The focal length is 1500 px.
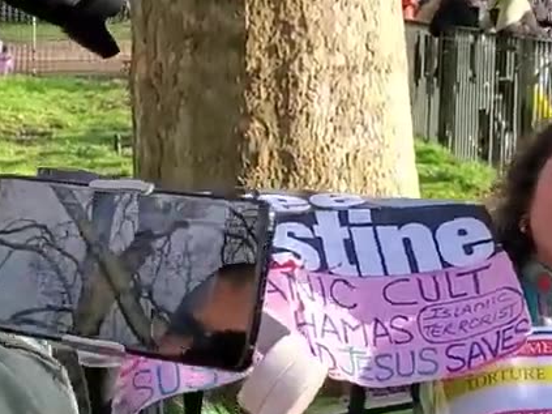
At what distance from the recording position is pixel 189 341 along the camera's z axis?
57.5 inches

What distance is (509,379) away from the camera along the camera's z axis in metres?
2.11

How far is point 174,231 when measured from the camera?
1.48m

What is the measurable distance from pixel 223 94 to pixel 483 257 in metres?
3.17

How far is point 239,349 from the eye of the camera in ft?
4.78

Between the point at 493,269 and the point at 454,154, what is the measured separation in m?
10.9

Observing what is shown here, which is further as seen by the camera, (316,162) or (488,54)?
(488,54)

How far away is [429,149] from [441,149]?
145 mm

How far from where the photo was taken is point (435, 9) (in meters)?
15.2

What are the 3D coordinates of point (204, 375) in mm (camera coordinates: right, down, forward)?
(-84, 197, 1758)

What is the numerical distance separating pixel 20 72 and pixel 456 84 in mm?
12065

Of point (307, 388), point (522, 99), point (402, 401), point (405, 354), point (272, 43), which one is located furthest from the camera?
point (522, 99)

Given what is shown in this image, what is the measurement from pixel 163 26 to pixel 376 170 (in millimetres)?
919

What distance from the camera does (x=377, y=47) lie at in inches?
212

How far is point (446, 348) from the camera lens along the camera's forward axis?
81.4 inches

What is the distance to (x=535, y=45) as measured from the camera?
37.4 ft

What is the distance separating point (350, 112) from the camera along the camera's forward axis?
211 inches

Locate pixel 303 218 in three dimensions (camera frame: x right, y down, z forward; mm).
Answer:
(37, 16, 2054)

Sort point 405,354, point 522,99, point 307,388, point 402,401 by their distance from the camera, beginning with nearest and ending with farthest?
point 307,388, point 405,354, point 402,401, point 522,99

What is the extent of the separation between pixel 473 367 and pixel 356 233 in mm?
241

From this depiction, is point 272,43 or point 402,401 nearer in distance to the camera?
point 402,401

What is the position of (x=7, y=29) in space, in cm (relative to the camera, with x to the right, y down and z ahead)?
(-556, -367, 3073)
